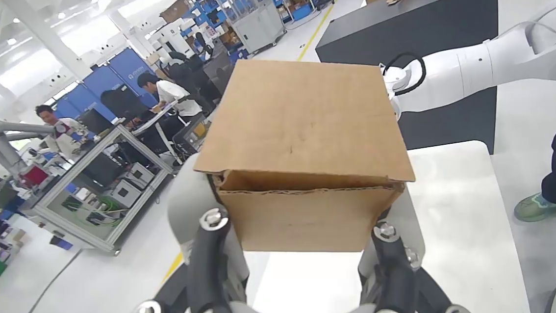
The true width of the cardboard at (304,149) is 8.4 cm.
